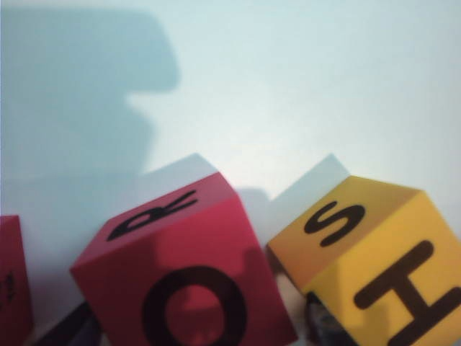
How far up or down in the gripper frame must the TCP shift to be aligned with the red block located at (175, 272)?
up 0.010 m

How far left/right must the TCP travel to sit in line with the red block located at (175, 272)?
left 0.008 m

